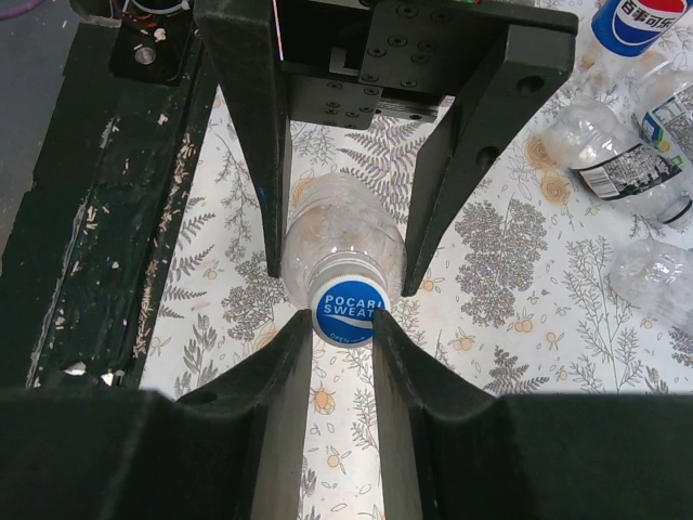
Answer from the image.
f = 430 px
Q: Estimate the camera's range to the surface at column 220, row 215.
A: The surface at column 220, row 215 sits about 38.9 centimeters away.
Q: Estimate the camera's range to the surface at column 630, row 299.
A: The surface at column 630, row 299 sits about 38.9 centimeters away.
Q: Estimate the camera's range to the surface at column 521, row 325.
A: The surface at column 521, row 325 sits about 38.3 centimeters away.
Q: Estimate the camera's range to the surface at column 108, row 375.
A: The surface at column 108, row 375 sits about 35.3 centimeters away.
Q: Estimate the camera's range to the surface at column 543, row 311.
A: The surface at column 543, row 311 sits about 38.8 centimeters away.
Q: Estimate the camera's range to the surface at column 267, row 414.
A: The surface at column 267, row 414 sits about 6.4 centimeters away.
